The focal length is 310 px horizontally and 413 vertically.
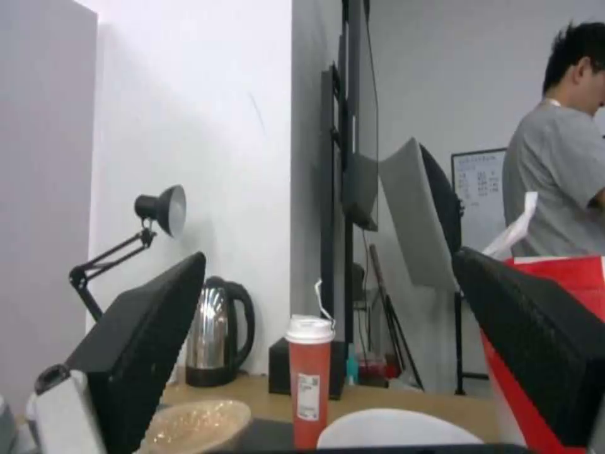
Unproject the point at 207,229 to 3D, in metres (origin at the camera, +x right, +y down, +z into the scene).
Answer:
(-0.345, 0.005, 1.080)

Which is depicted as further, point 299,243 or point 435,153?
point 435,153

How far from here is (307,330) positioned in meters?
0.544

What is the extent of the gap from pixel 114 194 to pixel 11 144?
32.1 cm

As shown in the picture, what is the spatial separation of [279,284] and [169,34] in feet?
2.771

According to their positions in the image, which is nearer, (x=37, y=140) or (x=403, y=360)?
(x=37, y=140)

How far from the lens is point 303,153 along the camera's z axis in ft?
3.682

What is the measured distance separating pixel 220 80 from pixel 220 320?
633 millimetres

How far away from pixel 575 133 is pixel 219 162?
1.219 m

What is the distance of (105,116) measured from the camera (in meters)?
1.242

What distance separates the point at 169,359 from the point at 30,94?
141.4 centimetres

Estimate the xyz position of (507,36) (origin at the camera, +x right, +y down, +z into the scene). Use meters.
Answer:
(1.948, -1.374, 2.897)

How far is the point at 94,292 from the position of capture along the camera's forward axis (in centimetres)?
121.3

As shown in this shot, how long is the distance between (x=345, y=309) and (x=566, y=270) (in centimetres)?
128.4

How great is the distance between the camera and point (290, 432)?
2.156 feet

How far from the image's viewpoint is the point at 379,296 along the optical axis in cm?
299.0

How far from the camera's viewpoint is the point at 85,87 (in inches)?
48.24

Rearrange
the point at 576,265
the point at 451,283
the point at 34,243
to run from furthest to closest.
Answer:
the point at 451,283 → the point at 34,243 → the point at 576,265

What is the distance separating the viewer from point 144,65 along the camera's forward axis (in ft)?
3.928

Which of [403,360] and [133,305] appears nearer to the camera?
[133,305]

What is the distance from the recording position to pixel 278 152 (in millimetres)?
1016

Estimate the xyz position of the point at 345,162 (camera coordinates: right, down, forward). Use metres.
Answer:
(0.153, -0.180, 1.126)

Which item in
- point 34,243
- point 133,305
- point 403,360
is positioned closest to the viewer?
point 133,305
